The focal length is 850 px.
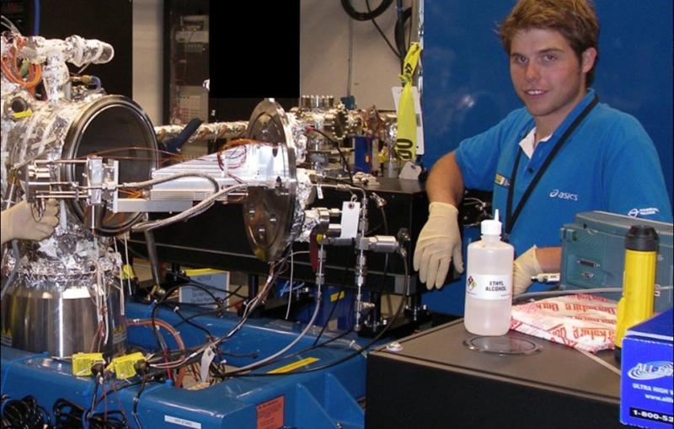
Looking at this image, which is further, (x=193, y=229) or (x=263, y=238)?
(x=193, y=229)

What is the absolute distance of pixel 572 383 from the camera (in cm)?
108

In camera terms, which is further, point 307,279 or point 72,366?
point 307,279

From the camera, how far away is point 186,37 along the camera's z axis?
509cm

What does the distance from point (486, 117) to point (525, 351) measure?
1491mm

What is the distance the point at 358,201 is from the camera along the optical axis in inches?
72.6

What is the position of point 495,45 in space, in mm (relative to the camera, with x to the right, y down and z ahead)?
(473, -504, 2543)

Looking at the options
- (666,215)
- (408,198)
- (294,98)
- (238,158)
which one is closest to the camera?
(238,158)

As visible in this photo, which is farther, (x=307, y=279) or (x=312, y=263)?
(x=307, y=279)

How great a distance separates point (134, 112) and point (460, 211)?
42.1 inches

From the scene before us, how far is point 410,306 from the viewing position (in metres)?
2.27

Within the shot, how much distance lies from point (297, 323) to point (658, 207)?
3.07 ft

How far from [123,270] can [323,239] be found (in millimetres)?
558

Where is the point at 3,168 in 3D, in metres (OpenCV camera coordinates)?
(-0.47, -0.06, 1.20)

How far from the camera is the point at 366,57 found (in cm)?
509

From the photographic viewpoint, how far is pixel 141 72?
4859mm

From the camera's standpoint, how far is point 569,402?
3.42ft

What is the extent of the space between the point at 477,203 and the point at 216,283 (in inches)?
31.7

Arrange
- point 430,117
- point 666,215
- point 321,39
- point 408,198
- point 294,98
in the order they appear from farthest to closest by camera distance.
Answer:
point 321,39 > point 294,98 > point 430,117 > point 408,198 > point 666,215

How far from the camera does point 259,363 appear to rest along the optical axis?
1.81 meters

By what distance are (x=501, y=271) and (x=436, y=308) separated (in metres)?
1.44

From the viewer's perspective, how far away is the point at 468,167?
2486 mm

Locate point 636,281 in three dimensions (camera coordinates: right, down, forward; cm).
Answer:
(38, 9, 108)
